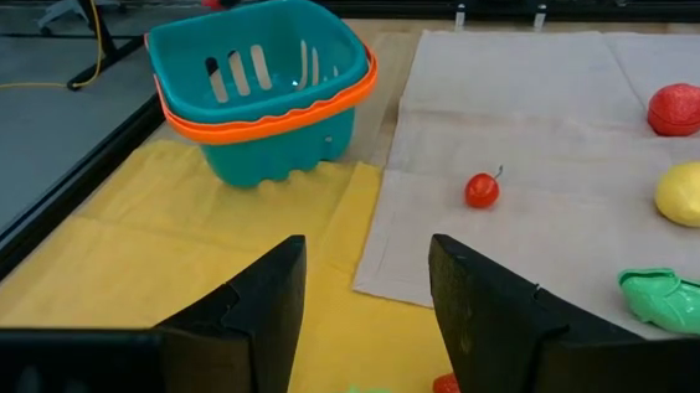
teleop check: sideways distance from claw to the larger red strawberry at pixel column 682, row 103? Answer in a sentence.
Lining my fingers up with the larger red strawberry at pixel column 682, row 103 takes a sideways move of 275mm to the right.
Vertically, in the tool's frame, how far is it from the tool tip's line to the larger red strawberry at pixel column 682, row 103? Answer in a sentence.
The gripper's vertical error to the larger red strawberry at pixel column 682, row 103, expressed in its own frame, is 6mm up.
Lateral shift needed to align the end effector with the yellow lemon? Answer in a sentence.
To be in line with the yellow lemon, the fingertips should slide 223mm to the right.
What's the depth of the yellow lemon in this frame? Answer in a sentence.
Relative to the camera, the yellow lemon sits at a depth of 258mm.
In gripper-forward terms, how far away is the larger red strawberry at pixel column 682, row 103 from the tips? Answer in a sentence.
The approach-axis offset between the TCP and the larger red strawberry at pixel column 682, row 103 is 234mm.
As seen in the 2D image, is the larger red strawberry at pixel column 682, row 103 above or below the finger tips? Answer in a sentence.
The larger red strawberry at pixel column 682, row 103 appears above the finger tips in the 2D image.
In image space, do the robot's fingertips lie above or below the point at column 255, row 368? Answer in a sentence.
In the picture, the robot's fingertips are above the point at column 255, row 368.
